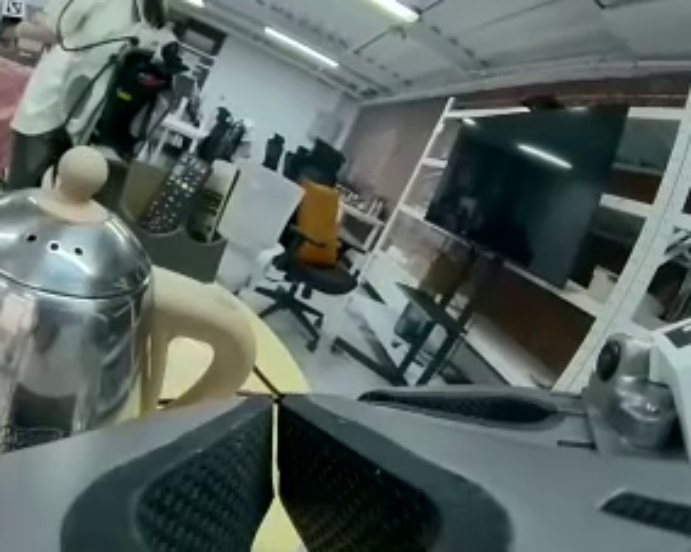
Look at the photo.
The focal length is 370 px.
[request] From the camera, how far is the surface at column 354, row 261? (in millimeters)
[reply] 4437 millimeters
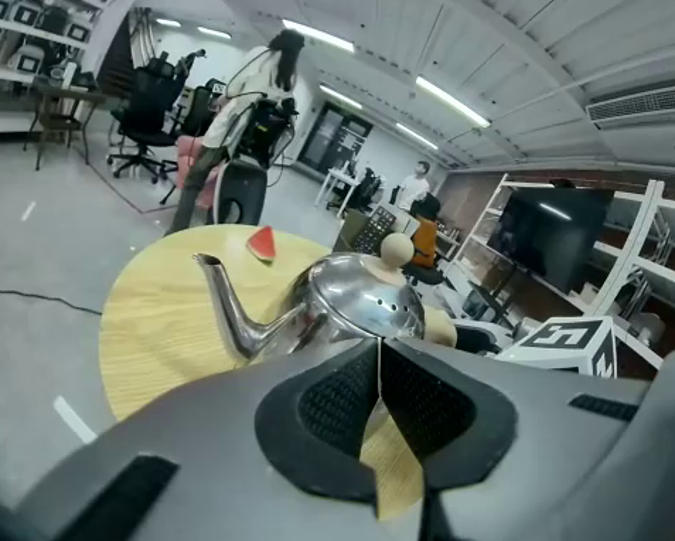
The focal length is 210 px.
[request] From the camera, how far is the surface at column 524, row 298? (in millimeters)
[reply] 1904 millimeters
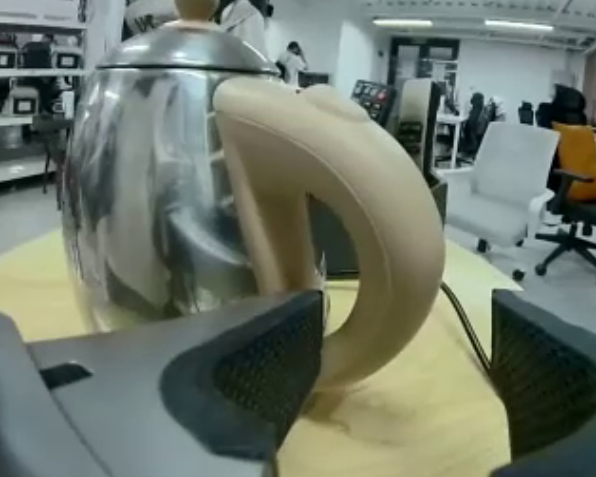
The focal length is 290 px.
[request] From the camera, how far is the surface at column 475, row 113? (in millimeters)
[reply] 3209 millimeters
